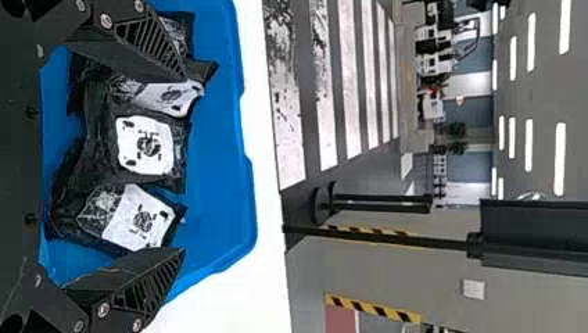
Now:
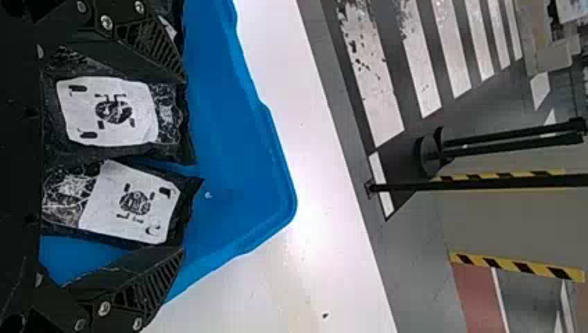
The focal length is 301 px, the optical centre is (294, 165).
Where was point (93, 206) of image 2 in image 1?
[116, 220]
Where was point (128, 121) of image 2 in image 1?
[157, 155]
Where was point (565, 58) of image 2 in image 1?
[424, 145]
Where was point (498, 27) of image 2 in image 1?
[385, 109]
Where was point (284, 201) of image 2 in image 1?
[248, 233]
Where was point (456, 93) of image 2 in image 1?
[349, 155]
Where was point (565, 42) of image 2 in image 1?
[425, 133]
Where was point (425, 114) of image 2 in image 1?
[323, 168]
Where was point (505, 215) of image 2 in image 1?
[372, 265]
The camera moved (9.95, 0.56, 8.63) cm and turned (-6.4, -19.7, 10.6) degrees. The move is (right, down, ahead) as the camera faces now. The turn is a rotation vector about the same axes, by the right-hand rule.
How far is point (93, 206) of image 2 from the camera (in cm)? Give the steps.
In image 1: (116, 220)
Lens distortion: small
With the camera's turn undone = (116, 220) rotated by (6.4, 19.7, -10.6) degrees = (245, 200)
Shift in x = 245 - 93 = 152 px
Pixels from centre = 245 - 294 = -49 px
Depth = (focal length × move right - pixels from centre × move ahead) / shift = (301 × 9.95 - (-49) × 8.63) / 152 = (2994.95 - (-422.87)) / 152 = 3417.82 / 152 = 22.5 cm
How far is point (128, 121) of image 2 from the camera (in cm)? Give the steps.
In image 1: (157, 155)
Lens distortion: small
With the camera's turn undone = (157, 155) rotated by (6.4, 19.7, -10.6) degrees = (265, 138)
Shift in x = 265 - 128 = 137 px
Pixels from centre = 265 - 294 = -29 px
Depth = (focal length × move right - pixels from centre × move ahead) / shift = (301 × 9.95 - (-29) × 8.63) / 137 = (2994.95 - (-250.27)) / 137 = 3245.22 / 137 = 23.7 cm
